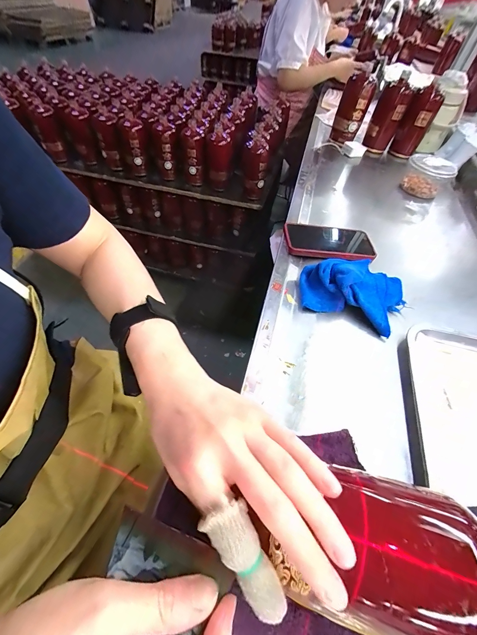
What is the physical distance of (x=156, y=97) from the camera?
1054mm

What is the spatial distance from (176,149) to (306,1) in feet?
2.497

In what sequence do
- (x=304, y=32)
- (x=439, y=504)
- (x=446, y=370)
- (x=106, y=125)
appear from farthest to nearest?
(x=304, y=32) → (x=106, y=125) → (x=446, y=370) → (x=439, y=504)

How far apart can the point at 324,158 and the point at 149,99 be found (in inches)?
28.16

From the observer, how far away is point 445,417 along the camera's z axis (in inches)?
16.00

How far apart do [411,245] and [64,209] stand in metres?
1.030

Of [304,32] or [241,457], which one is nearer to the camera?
[241,457]

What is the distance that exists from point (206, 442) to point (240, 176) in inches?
39.96

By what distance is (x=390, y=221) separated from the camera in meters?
0.884

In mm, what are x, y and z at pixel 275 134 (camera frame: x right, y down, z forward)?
(141, -690, 1045)

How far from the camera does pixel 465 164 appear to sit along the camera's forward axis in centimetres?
86.6

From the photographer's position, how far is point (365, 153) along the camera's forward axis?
2.902 ft

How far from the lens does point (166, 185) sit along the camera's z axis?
1.015 metres

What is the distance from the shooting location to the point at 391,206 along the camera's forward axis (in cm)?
82.1

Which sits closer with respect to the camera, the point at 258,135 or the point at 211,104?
the point at 258,135

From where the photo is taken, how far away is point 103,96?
1084mm

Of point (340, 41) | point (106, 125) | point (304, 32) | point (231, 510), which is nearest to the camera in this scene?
point (231, 510)

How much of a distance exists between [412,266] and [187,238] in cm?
87.7

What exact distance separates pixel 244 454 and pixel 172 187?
1.028 metres

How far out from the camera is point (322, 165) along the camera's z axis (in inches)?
33.42

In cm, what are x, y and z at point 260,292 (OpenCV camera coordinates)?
(9.9, -11.6, 125.7)

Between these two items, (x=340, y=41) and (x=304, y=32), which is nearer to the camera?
(x=304, y=32)

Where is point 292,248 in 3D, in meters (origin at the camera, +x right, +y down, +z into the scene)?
(0.095, -0.122, 0.492)
